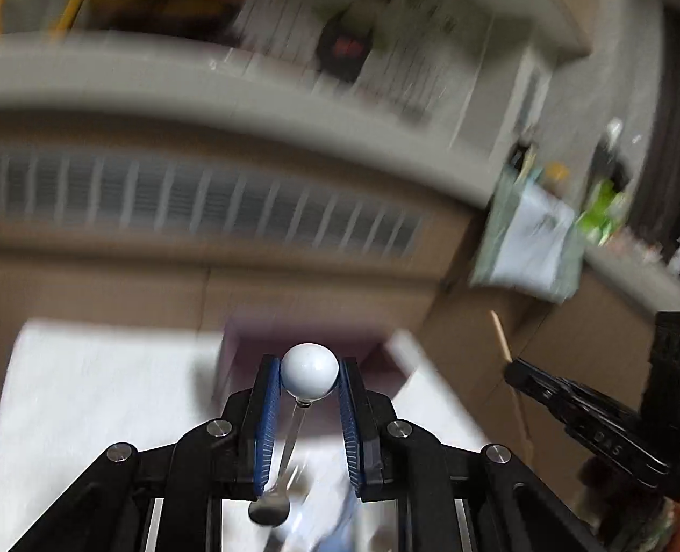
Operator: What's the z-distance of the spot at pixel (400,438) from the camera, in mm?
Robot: 76 mm
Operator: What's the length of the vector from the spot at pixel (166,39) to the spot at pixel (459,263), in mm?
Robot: 626 mm
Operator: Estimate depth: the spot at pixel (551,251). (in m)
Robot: 0.671 m
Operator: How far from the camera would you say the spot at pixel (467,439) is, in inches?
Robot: 15.9 in
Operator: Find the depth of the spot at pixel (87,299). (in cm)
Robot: 30.0 cm
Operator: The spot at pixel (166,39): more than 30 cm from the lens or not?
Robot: yes
